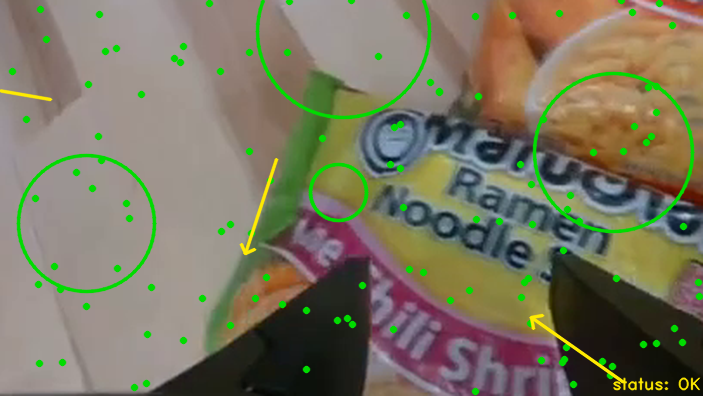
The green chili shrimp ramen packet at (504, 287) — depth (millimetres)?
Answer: About 119 millimeters.
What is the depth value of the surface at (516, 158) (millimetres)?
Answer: About 129 millimeters.
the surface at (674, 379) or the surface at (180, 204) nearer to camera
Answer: The surface at (674, 379) is nearer.
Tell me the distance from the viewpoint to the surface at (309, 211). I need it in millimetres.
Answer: I'd estimate 145 millimeters.
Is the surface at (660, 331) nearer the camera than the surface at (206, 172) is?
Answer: yes
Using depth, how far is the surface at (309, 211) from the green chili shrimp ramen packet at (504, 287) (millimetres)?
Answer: Approximately 53 millimeters.
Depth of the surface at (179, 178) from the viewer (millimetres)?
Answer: Looks like 218 millimeters.
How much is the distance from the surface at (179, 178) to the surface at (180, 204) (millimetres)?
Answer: About 10 millimeters apart.
